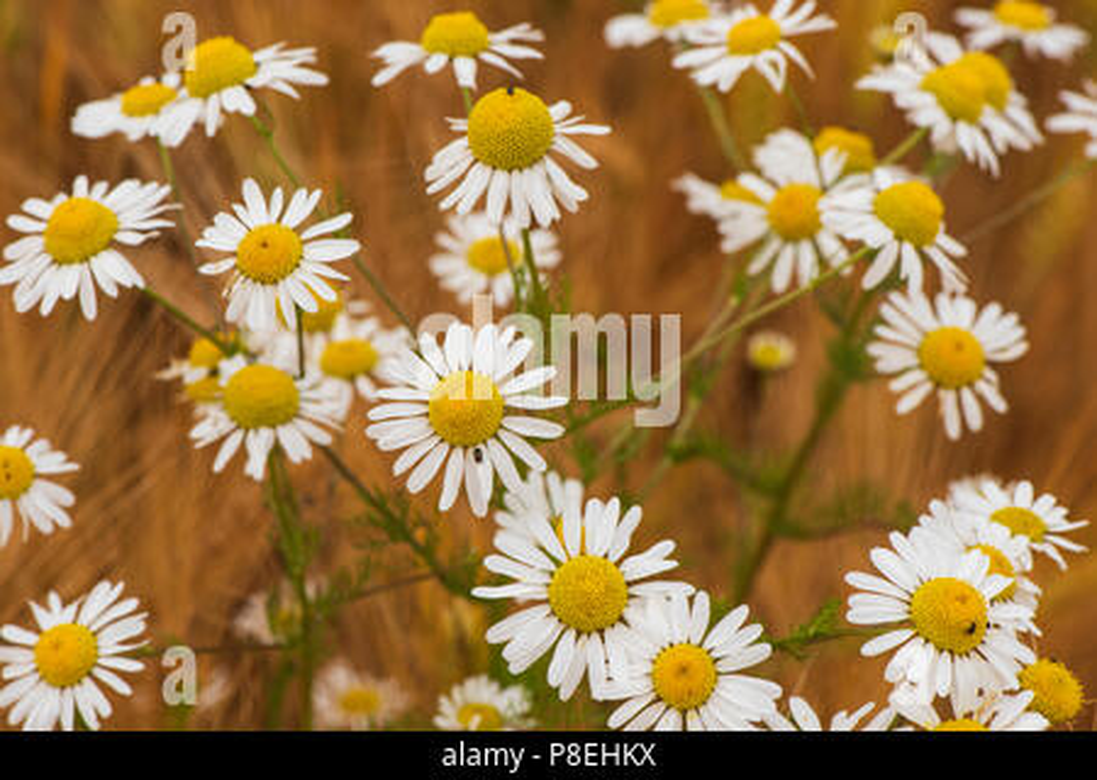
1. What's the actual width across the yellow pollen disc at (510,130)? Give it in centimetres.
1.3 cm
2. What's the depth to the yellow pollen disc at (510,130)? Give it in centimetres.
25.5 cm
